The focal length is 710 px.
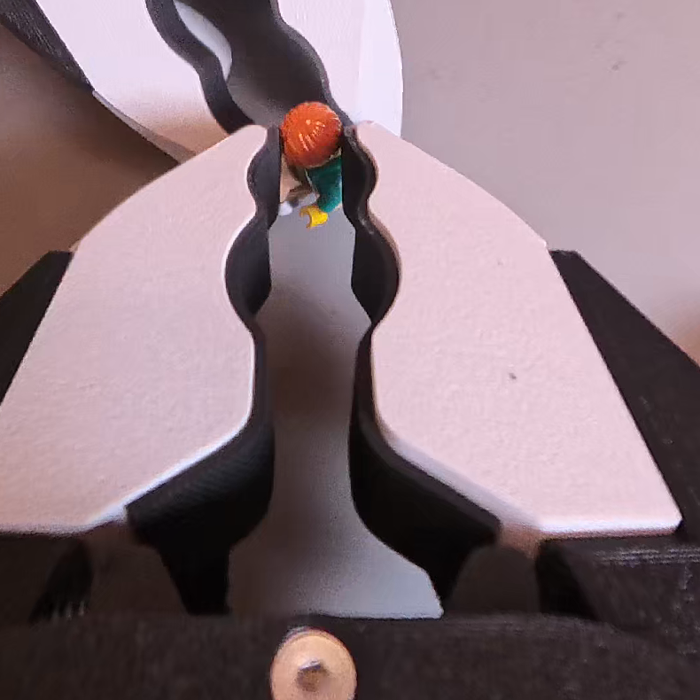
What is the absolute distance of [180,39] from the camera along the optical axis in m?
0.152

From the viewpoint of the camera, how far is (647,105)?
0.162m

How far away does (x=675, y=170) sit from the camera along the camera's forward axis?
16.0cm

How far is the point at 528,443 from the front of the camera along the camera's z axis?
7.5cm

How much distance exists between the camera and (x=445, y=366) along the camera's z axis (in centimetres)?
8.2

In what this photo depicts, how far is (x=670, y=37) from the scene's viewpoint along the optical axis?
161 mm

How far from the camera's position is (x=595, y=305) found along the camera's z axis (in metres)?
0.089

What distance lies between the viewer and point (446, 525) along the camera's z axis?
0.075 meters

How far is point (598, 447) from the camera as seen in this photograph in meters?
0.075
